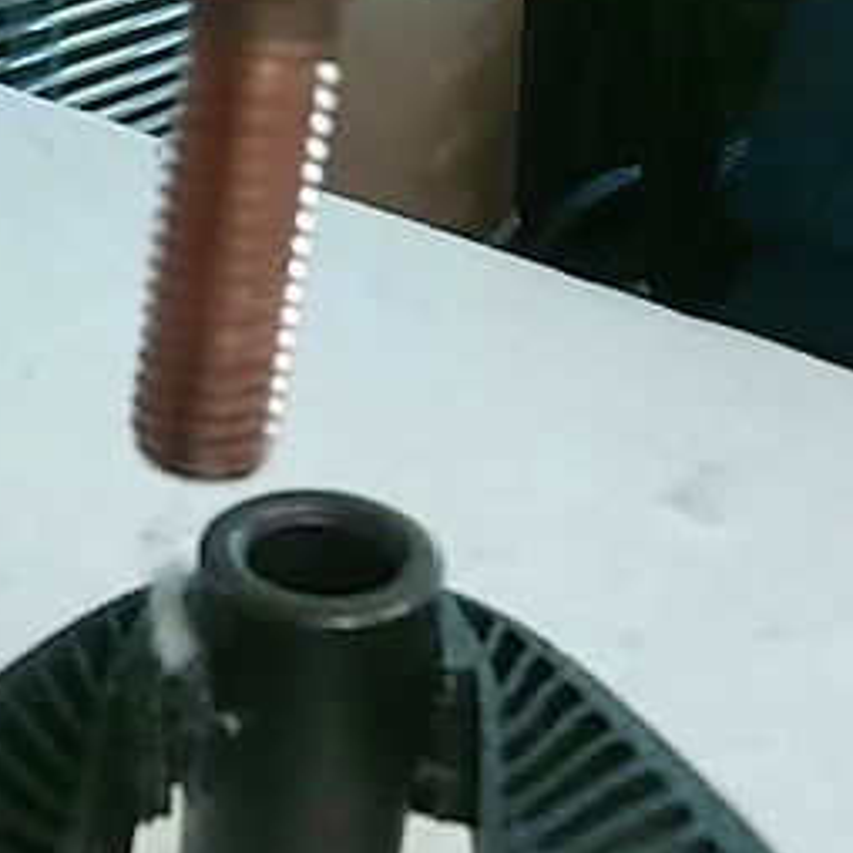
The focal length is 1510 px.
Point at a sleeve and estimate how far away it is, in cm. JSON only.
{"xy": [313, 800], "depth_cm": 12.4}
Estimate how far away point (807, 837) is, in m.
0.297
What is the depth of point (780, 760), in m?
0.316
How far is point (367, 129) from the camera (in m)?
1.265
